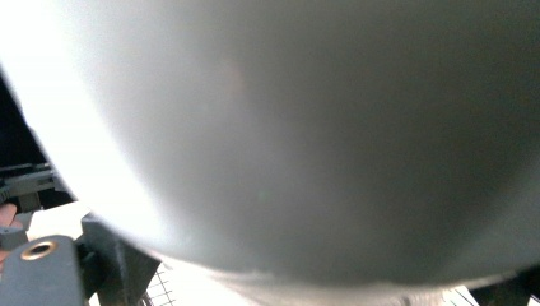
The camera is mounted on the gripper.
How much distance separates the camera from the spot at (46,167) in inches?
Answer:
13.6 inches
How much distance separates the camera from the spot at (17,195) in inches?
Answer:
12.6 inches
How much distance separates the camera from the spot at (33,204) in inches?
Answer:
13.3 inches
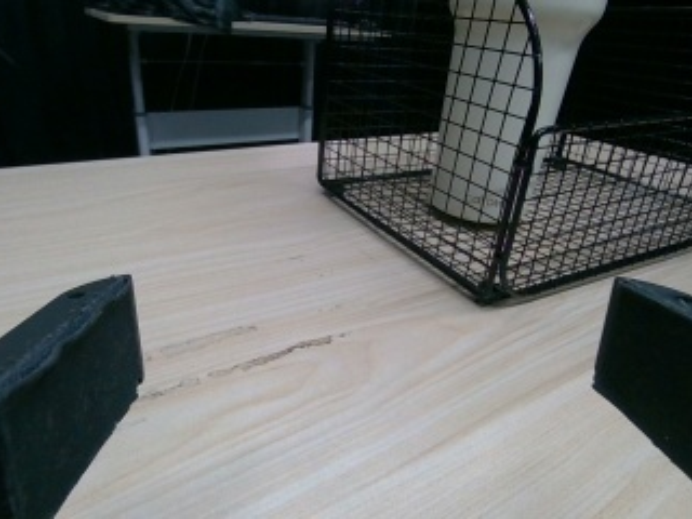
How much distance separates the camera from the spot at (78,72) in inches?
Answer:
70.6 inches
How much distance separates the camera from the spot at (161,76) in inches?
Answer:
79.5 inches
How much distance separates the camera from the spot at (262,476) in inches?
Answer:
6.4 inches
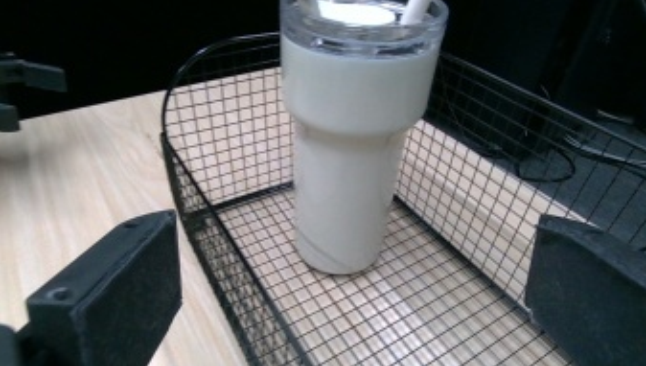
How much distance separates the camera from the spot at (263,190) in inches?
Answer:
17.1 inches
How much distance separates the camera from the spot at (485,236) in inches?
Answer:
15.9 inches
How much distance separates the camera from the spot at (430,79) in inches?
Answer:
10.3 inches
